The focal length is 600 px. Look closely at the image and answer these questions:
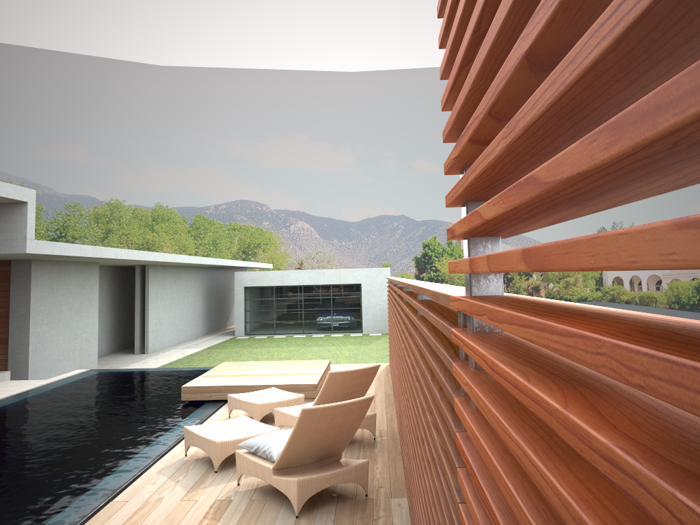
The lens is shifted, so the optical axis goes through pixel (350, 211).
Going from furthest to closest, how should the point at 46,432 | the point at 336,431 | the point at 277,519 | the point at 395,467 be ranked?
the point at 46,432 → the point at 395,467 → the point at 336,431 → the point at 277,519

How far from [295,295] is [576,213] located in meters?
25.8

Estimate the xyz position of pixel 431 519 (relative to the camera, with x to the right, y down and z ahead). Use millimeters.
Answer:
(333, 1255, 2461)

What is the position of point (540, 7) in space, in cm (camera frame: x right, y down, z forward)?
(20, -22, 65)

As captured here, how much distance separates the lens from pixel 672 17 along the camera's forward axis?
16.3 inches

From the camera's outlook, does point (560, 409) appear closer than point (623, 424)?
No

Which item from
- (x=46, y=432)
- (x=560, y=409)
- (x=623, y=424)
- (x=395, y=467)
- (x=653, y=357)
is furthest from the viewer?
(x=46, y=432)

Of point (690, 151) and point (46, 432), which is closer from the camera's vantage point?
point (690, 151)

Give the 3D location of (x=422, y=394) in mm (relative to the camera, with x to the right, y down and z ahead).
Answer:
(341, 866, 2858)

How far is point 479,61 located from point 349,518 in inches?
169

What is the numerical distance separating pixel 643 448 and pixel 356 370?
608 centimetres

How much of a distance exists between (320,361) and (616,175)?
10861mm

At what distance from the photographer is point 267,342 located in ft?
76.7

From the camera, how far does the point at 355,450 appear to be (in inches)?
246

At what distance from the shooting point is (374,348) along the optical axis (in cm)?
2028

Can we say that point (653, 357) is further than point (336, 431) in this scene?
No

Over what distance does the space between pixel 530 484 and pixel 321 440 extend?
13.9 ft

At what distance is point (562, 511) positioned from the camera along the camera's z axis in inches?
24.6

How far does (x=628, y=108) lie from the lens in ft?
1.42

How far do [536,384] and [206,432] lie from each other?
5.89 meters

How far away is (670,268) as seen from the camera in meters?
0.38

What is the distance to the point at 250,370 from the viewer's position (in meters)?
10.3

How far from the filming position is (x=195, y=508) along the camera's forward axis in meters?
4.77
